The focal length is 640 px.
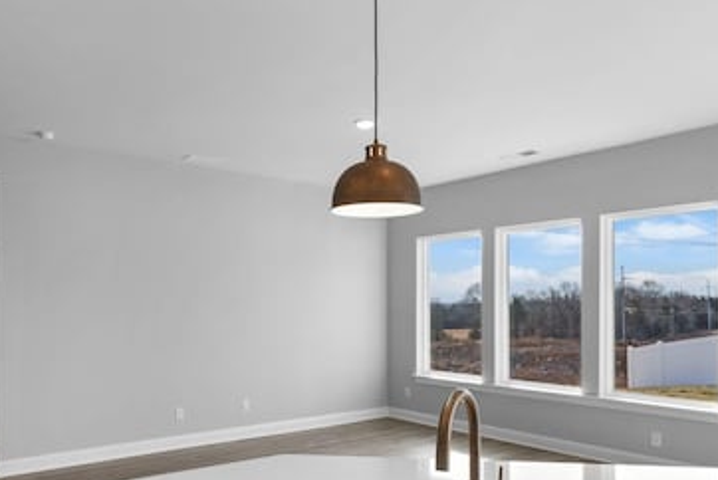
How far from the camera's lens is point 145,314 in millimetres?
5766

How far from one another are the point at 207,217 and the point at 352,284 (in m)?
1.99

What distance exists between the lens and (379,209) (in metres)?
2.13

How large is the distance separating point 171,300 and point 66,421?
142 centimetres

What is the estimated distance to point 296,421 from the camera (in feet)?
22.3

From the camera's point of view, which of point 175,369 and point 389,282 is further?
point 389,282

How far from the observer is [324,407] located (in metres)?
7.07

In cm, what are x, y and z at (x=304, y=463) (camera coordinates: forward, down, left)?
(217, 79, 19)

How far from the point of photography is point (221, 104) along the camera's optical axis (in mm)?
4401

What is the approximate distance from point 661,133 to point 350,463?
4.23 m

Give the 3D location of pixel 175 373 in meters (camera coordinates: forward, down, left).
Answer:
(5.91, 1.28, 1.76)

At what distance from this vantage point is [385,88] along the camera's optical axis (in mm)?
4111

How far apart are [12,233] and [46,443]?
1758 millimetres

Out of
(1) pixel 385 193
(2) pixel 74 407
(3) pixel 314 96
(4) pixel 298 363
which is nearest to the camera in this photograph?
(1) pixel 385 193

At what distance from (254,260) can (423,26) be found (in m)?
3.84

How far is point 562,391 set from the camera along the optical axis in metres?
5.96

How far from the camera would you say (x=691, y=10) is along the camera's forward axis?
3.16 m

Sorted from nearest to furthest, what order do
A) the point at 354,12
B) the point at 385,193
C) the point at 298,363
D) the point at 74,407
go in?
the point at 385,193 → the point at 354,12 → the point at 74,407 → the point at 298,363

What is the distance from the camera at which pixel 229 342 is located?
6.31 meters

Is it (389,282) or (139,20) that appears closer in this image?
(139,20)

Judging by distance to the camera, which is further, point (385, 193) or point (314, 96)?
point (314, 96)

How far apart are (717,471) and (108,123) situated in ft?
14.5

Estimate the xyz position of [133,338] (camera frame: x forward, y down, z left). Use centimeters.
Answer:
(567, 90, 206)
